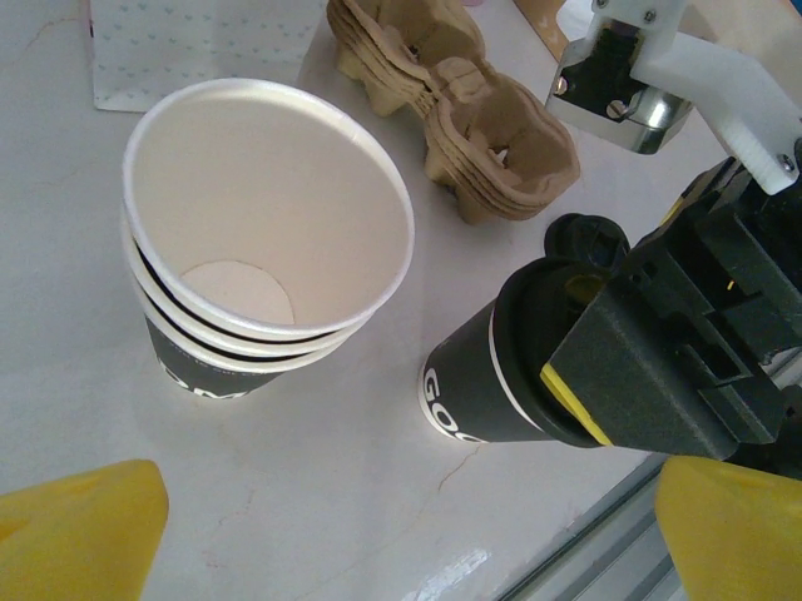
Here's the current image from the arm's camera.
Which sits closer to the frame's right border: the white bracket at pixel (708, 78) or the thin yellow strip at pixel (567, 393)?
A. the white bracket
B. the thin yellow strip
Answer: A.
Which of the two gets the smaller horizontal pixel coordinate, the white bracket at pixel (708, 78) or the thin yellow strip at pixel (567, 393)?
A. the white bracket
B. the thin yellow strip
Answer: B.
If a gradient fades the image to black at its top edge, which of the thin yellow strip at pixel (567, 393) or the white bracket at pixel (708, 78) would be dimmed more?
A. the thin yellow strip
B. the white bracket
Answer: B.
